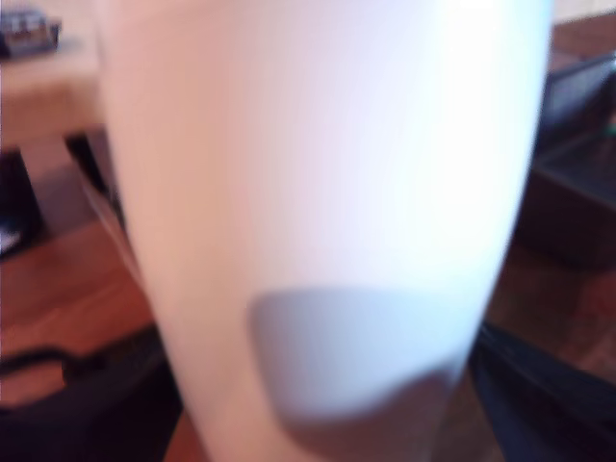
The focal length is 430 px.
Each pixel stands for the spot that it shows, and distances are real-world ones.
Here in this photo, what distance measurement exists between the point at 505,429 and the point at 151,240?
3.71 inches

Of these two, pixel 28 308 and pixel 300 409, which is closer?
pixel 300 409

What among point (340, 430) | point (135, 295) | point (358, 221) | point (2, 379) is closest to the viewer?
point (358, 221)

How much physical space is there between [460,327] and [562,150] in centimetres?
36.7

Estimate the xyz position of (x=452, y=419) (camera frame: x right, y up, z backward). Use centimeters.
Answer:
(6.1, -8.2, -20.1)

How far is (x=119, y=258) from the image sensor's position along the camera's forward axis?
0.929 ft

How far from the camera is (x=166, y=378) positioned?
0.108 m

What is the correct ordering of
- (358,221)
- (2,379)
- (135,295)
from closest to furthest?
(358,221) < (2,379) < (135,295)

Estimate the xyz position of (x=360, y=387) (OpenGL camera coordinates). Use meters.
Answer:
(0.008, -0.028, -0.082)

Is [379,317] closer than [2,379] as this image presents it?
Yes

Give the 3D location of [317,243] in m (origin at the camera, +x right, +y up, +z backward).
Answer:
(0.000, -0.001, -0.065)

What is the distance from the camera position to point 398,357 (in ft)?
0.266

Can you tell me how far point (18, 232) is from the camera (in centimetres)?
26.8

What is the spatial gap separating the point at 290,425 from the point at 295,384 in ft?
0.040

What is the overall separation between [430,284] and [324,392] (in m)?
0.029

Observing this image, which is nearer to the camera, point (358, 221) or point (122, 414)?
point (358, 221)

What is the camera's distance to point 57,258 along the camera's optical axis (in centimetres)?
28.4

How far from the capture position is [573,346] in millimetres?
232

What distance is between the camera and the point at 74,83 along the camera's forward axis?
0.462 ft

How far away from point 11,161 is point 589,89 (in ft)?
1.408

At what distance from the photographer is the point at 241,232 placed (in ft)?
0.214

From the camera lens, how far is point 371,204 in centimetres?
6.3

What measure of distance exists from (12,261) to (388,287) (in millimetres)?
295
